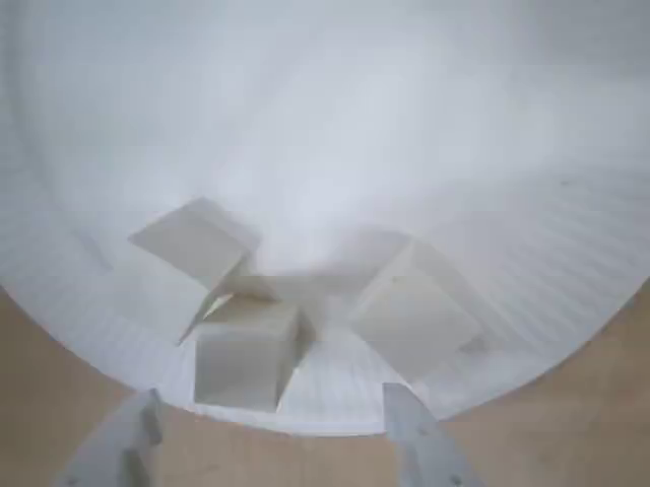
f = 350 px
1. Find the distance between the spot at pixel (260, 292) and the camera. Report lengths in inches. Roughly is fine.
About 5 inches.
